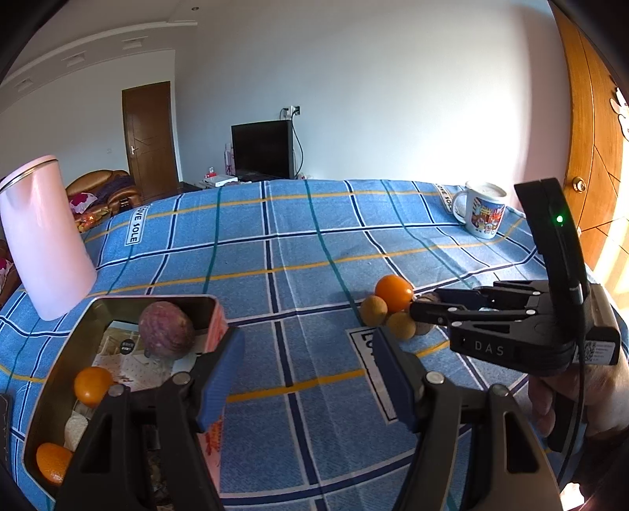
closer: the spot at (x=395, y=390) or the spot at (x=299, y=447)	spot at (x=395, y=390)
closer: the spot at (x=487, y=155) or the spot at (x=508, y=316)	spot at (x=508, y=316)
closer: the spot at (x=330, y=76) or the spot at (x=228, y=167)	spot at (x=330, y=76)
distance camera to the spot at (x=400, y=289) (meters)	0.22
